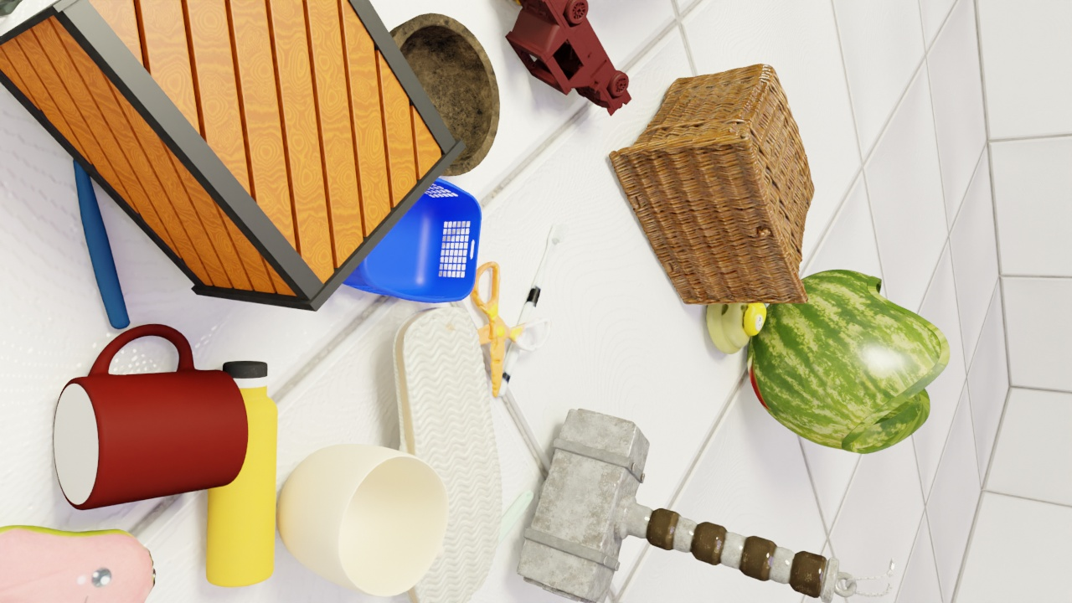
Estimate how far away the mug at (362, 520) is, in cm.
55.6
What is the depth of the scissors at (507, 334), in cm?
71.1
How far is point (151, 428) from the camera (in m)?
0.420
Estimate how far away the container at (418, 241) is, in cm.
59.7
